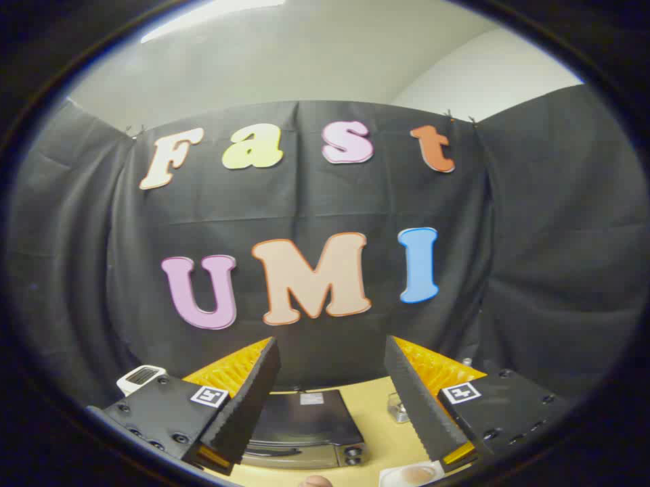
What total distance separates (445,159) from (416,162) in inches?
7.32

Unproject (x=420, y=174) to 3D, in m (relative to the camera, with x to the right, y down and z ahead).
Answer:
(0.395, -0.338, 0.826)

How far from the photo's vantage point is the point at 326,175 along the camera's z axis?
2.530 feet

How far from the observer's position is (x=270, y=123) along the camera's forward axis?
0.79m

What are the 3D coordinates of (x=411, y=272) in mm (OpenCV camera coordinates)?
(305, 116, 738)

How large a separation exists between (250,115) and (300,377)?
1242 millimetres

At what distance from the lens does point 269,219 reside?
71.4 centimetres

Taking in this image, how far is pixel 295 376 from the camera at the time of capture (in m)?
0.65

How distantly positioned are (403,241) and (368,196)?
0.22 meters

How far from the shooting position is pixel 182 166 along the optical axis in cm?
72.0

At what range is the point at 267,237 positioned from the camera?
702mm

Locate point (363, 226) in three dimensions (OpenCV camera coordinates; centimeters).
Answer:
(13.2, -6.8, 74.4)

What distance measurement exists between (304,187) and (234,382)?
0.74 m

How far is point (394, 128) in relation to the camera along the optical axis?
34.20 inches

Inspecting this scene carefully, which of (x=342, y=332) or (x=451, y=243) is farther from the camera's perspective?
(x=451, y=243)

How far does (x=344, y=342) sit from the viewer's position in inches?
26.96

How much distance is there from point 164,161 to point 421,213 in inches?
43.98

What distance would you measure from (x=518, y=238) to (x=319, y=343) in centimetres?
95.1

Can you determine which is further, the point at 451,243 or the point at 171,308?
the point at 451,243

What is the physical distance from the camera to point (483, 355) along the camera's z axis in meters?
0.72

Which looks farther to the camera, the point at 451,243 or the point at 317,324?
the point at 451,243
